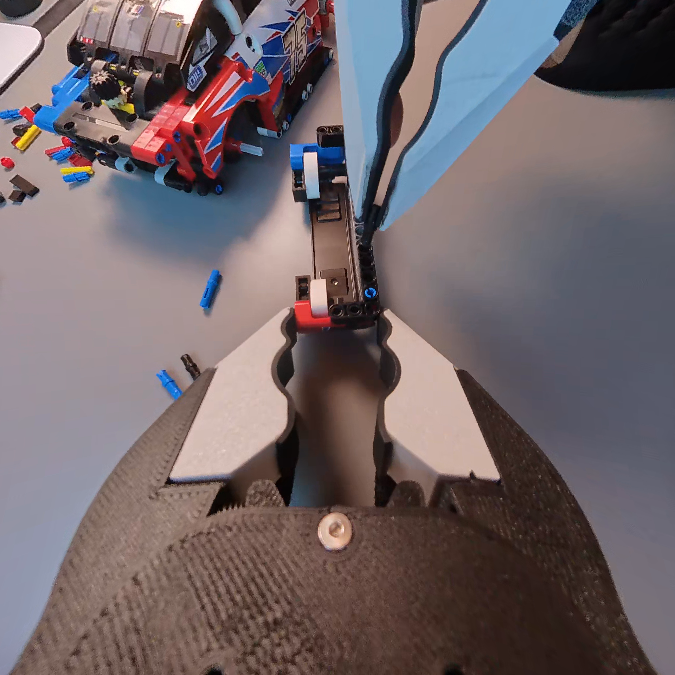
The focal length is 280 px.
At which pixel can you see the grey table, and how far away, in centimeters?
(109, 255), 18.6 centimeters

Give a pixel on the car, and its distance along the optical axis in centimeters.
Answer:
[158, 137], 14.8 centimeters

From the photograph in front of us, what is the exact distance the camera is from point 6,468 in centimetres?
14.9

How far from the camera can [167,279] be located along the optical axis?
0.177 m

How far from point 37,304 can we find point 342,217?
19.9 cm

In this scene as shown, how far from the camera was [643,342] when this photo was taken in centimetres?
14.2

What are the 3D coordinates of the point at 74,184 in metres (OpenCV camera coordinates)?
(-0.194, -0.112, 0.208)

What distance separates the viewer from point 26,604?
129 mm

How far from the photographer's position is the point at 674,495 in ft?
0.398

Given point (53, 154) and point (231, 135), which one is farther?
point (53, 154)

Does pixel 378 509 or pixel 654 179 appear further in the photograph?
pixel 654 179

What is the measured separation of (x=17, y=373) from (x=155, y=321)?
0.275ft

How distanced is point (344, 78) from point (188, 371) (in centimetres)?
14.5

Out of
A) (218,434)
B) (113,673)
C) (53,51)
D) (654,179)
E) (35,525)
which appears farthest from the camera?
(53,51)

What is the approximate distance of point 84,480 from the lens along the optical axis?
0.144m

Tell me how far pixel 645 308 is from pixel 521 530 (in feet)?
0.537

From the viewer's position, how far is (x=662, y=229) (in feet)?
0.522

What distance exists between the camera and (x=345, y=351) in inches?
6.06

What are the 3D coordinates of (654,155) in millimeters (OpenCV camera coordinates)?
(195, -112, 174)

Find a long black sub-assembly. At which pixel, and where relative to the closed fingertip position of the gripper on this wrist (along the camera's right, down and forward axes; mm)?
(332, 237), offset (-3, -45, 14)

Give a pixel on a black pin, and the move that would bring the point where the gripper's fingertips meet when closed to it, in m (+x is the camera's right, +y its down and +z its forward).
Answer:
(190, 365), offset (-0.080, 0.030, 0.000)
